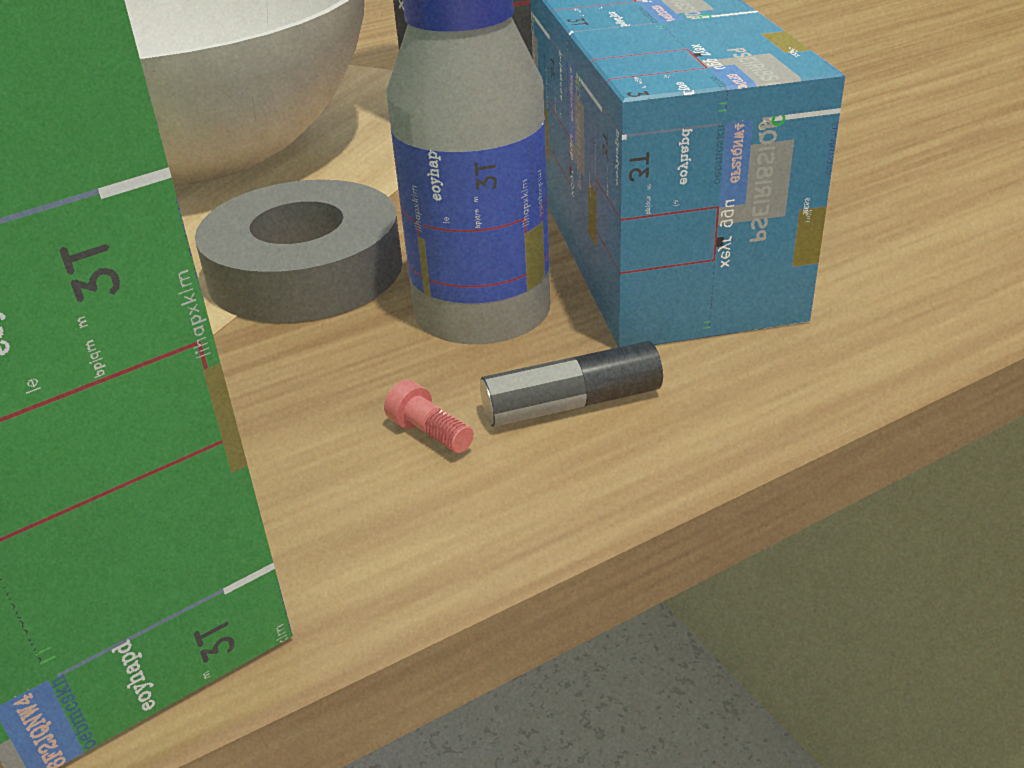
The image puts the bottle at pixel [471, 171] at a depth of 28.3 centimeters.
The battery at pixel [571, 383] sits 27.9 centimeters from the camera.
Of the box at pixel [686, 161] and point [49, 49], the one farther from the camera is the box at pixel [686, 161].
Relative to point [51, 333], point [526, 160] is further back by 13.0 centimeters.
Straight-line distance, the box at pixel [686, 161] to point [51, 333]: 17.6 centimeters.
